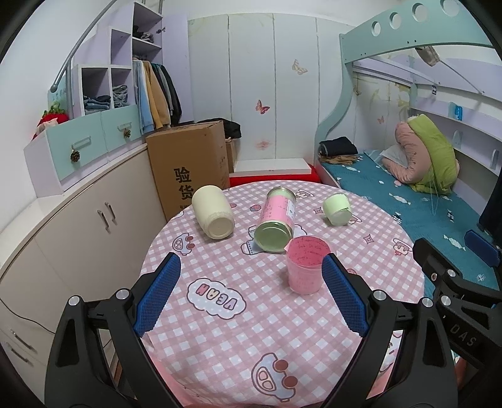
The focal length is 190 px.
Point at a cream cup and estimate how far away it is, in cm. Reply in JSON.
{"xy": [213, 217], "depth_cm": 34.4}
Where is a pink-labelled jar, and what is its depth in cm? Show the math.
Location: (276, 219)
Edges: (260, 214), (294, 226)
Apparent size = sqrt((294 - 260)^2 + (226 - 214)^2) = 36 px
Actual size ≈ 6.2 cm
Depth = focal length * actual size / apparent size = 190 * 6.2 / 36 = 32.7 cm
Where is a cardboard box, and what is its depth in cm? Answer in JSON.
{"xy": [191, 166], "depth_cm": 109.1}
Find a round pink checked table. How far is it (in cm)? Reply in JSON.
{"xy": [251, 314], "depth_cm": 23.3}
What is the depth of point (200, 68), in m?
1.353
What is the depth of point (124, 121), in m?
0.905
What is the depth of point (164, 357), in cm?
16.8
